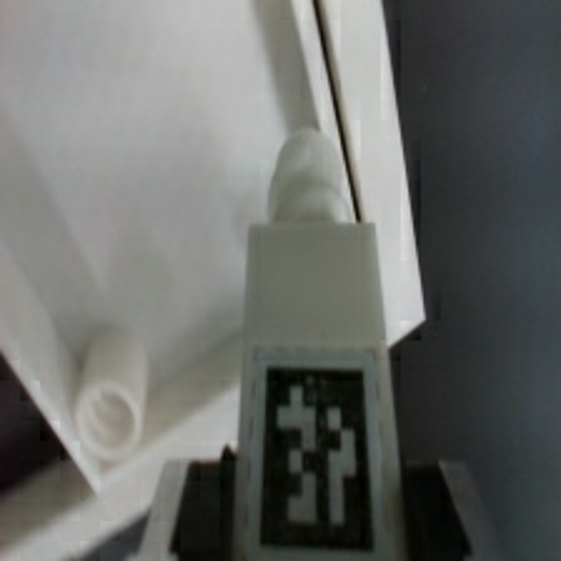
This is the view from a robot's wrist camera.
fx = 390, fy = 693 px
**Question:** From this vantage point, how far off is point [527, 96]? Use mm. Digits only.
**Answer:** 211

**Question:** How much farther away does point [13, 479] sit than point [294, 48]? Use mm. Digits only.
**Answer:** 62

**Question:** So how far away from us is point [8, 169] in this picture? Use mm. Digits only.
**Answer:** 180

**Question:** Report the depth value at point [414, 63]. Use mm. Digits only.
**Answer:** 196

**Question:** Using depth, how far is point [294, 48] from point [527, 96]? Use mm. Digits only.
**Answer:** 128

